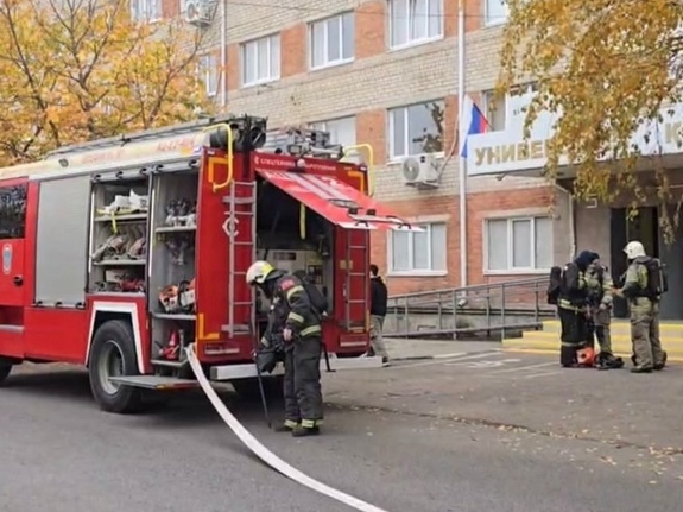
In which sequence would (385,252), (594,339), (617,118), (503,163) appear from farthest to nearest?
1. (385,252)
2. (503,163)
3. (594,339)
4. (617,118)

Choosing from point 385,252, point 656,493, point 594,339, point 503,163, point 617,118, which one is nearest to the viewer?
point 656,493

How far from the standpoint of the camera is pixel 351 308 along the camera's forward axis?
11.0m

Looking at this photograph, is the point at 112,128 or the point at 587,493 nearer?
the point at 587,493

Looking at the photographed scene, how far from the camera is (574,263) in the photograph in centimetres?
1414

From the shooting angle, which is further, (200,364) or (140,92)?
(140,92)

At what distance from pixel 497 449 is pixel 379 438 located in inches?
46.1

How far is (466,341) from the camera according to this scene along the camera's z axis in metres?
20.1

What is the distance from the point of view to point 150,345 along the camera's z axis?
10.0 meters

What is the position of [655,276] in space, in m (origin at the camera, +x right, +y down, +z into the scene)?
(4.38, 0.28, 13.10)

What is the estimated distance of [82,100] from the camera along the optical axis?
59.3ft

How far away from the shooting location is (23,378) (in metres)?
14.6

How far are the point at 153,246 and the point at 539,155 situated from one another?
932cm

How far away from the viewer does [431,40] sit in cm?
2329

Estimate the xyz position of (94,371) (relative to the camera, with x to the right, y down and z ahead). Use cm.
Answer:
(-278, 130, 1075)

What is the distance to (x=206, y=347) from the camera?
9596mm

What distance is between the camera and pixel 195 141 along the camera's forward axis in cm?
983

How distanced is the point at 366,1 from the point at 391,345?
10029 millimetres

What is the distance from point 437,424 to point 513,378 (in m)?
3.74

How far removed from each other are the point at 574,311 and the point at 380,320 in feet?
9.98

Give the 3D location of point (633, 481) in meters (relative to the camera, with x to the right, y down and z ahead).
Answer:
(2.23, 1.72, 7.15)

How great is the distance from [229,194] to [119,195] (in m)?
1.88

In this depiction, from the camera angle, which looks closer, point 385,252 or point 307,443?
point 307,443
